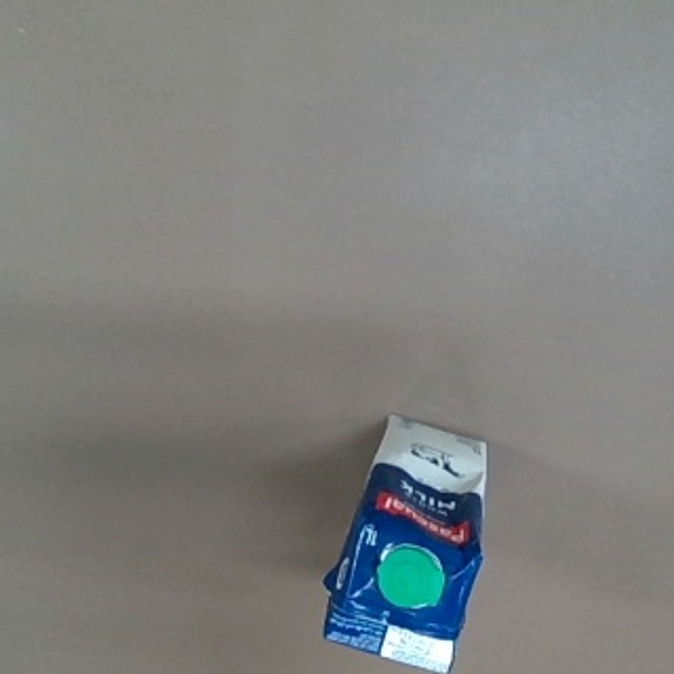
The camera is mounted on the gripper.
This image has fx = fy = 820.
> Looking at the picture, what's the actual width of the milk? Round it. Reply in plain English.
The span of the milk from edge to edge is 7 cm.
